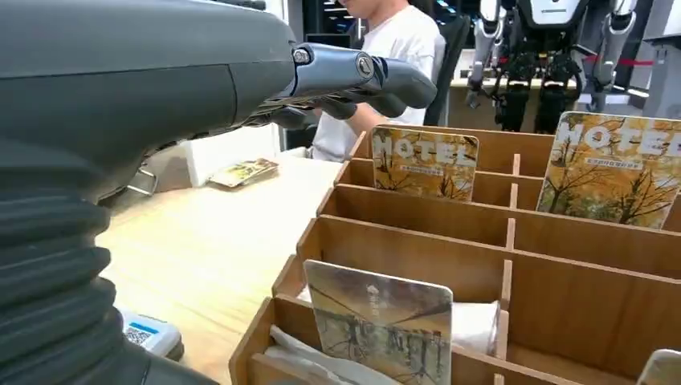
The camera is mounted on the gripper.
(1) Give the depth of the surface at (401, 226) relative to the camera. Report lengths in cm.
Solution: approx. 19.7 cm
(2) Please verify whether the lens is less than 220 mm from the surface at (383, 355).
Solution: yes
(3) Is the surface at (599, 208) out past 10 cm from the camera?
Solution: yes
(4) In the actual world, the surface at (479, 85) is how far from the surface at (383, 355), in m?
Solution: approx. 2.352 m
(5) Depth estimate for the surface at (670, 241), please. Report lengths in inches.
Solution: approx. 5.7 in
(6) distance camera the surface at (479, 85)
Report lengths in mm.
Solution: approx. 2189 mm
